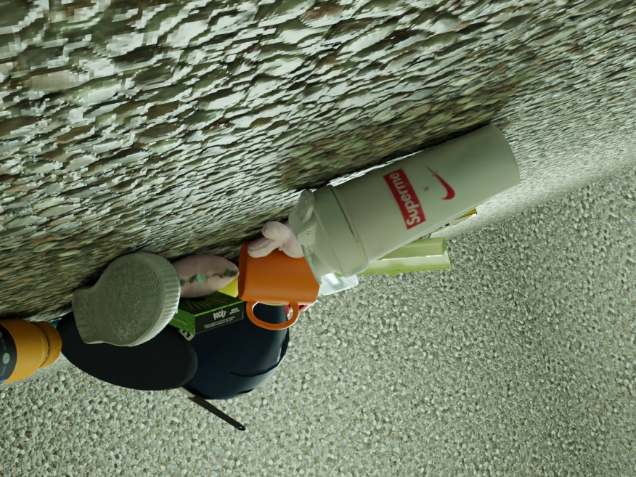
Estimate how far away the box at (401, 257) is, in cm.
100.4
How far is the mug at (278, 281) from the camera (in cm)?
86.6
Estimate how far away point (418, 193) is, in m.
0.61
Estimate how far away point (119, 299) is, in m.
0.68
